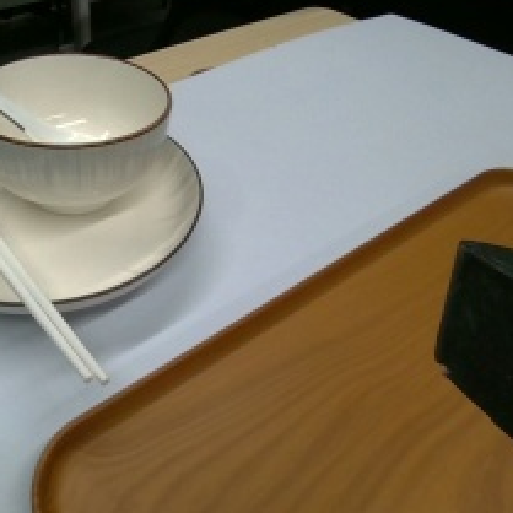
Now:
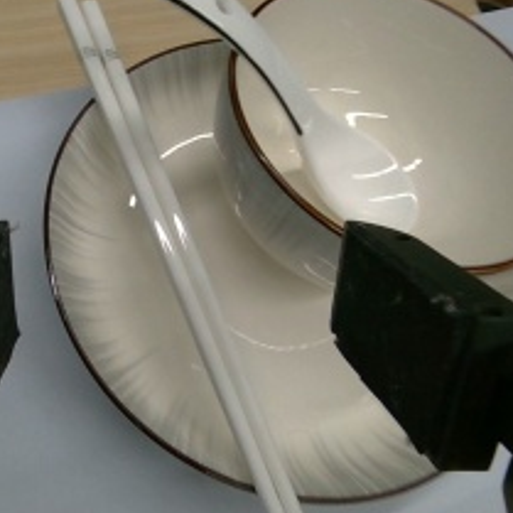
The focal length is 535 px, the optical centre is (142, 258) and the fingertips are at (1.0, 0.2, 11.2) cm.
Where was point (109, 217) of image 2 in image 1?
out of view
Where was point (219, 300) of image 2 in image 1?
[9, 245]
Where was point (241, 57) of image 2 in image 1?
out of view
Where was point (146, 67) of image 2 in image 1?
out of view
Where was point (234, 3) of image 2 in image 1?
out of view
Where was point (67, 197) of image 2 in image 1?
out of view
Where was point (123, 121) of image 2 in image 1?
out of view
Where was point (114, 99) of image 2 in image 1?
out of view
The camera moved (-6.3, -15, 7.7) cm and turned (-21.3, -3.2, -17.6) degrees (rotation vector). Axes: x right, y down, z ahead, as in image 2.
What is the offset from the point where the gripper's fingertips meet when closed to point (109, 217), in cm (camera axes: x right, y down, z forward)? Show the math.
Match in image 1: out of view, so can't triangulate
Estimated depth ≈ 20.5 cm
Right of the camera = (x - centre x) · depth / focal length = (109 - 142) · 20.5 / 535 = -1.3 cm
Down from the camera = (y - centre y) · depth / focal length = (217 - 258) · 20.5 / 535 = -1.6 cm
Offset = (right, down, depth) - fingertips = (-1.3, -1.6, 20.5) - (1.0, 0.2, 11.2) = (-2.3, -1.8, 9.3) cm
Is that point where the fingertips would close? no
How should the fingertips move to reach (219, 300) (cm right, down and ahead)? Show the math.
Match in image 1: (9, 245)
Lens distortion: small
Corrected for the turn = (9, 245) rotated by (21.3, 3.2, 17.6) degrees = (72, -1)
Parallax in y = -1 - 300 = -301 px
Pixels from centre = -1 - 258 = -259 px
Depth = (focal length · move down - pixels from centre · move ahead) / parallax = (535 · (-15) - (-259) · 7.7) / (-301) = (-8025 - (-1994.3)) / (-301) = -6030.7 / (-301) = 20.0 cm
Right of the camera = (x - centre x) · depth / focal length = (219 - 142) · 20.0 / 535 = 2.9 cm
Down from the camera = (y - centre y) · depth / focal length = (300 - 258) · 20.0 / 535 = 1.6 cm
Offset = (right, down, depth) - fingertips = (2.9, 1.6, 20.0) - (1.0, 0.2, 11.2) = (1.9, 1.4, 8.8) cm
Is that point where the fingertips would close? no
